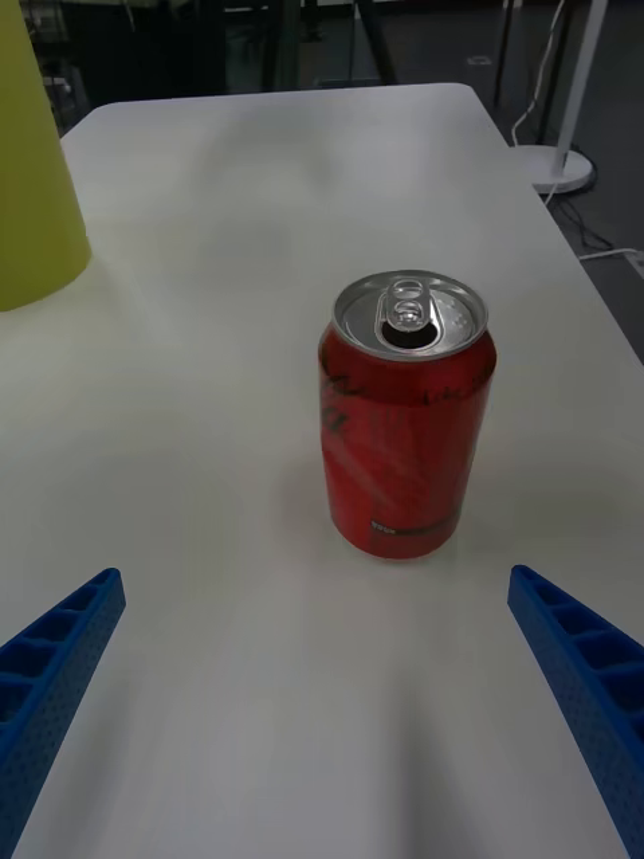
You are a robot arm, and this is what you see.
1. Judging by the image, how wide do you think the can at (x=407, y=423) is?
Width-wise, the can at (x=407, y=423) comes in at 6.3 cm.
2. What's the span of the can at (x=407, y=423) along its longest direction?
The object referred to as the can at (x=407, y=423) is roughly 13.0 cm long.
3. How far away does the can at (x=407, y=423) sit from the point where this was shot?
The image puts the can at (x=407, y=423) at a depth of 18.5 cm.
